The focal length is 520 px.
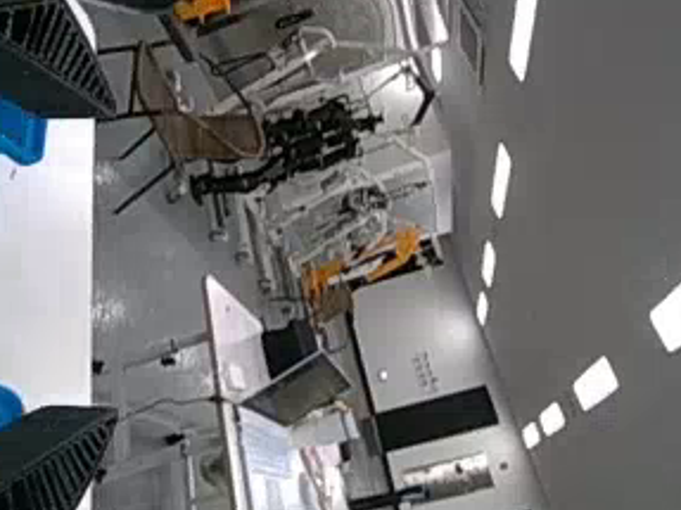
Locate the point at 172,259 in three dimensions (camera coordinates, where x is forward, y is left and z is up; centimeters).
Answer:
(287.9, 96.4, -2.8)

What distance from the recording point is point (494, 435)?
8167mm

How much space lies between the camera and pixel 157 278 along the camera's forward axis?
8.630 feet

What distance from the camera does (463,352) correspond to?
8284 mm

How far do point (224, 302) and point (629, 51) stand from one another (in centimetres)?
276.0

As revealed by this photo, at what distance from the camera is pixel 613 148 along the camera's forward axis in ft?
11.212

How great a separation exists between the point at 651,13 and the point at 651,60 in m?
0.233

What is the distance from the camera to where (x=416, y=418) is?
26.942ft

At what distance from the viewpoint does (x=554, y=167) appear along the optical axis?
4.411 m

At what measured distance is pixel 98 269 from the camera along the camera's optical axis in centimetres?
212.7

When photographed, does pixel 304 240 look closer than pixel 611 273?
No

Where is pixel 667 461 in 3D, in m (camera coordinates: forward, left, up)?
(4.006, -2.446, -1.554)

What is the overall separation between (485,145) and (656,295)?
2974mm

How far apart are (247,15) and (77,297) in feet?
16.002

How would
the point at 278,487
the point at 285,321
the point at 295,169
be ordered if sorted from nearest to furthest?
the point at 278,487
the point at 295,169
the point at 285,321

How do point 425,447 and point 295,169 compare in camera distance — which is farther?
point 425,447

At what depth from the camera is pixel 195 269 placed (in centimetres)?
319.6

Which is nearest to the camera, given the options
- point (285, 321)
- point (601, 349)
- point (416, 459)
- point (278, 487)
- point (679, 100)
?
point (278, 487)

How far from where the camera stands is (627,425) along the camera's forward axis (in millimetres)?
4570

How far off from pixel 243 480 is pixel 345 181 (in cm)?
445.8

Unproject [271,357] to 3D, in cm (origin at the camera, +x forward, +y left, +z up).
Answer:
(152.0, 20.7, -30.4)

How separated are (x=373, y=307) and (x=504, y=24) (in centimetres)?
484.0

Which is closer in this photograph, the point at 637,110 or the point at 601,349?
the point at 637,110
